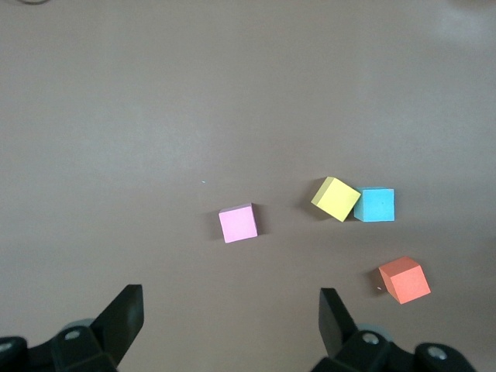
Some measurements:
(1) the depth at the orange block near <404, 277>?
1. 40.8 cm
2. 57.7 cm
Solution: 2
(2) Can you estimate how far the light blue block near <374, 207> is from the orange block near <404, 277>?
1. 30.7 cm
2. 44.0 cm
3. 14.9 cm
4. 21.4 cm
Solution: 3
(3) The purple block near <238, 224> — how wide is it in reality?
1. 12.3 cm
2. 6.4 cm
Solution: 2
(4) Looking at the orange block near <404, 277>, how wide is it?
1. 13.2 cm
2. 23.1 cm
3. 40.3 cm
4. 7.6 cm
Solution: 4
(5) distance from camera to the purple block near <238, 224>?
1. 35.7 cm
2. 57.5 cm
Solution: 2
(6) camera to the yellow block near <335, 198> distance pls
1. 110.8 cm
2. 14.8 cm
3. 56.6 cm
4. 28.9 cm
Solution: 3
